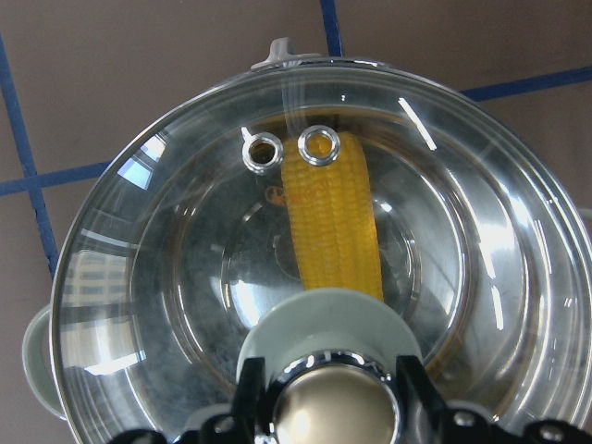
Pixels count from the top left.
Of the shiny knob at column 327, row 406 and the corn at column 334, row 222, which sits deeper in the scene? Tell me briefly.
The corn is the more distant one.
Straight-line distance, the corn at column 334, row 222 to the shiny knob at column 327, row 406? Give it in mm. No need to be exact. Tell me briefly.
Estimated: 112 mm.
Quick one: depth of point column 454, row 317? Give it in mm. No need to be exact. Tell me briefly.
I'd say 255 mm.
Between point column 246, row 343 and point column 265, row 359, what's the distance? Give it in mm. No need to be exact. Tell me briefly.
approx 10 mm
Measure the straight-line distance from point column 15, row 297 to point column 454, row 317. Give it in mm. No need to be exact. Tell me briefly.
Roughly 326 mm in a straight line.
